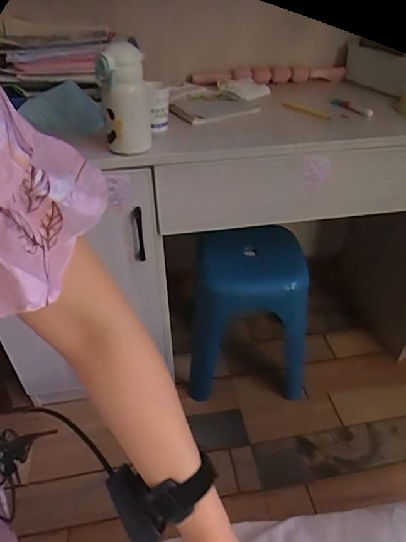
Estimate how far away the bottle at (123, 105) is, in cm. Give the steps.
Endpoints: (115, 42), (133, 154)
Actual size ≈ 20.9 cm
Size in the image = √((133 − 115)² + (154 − 42)²) = 113 px
Focal length ≈ 390 px
Distance = focal length × actual size / size in the image = 390 × 20.9 / 113 = 72.1 cm
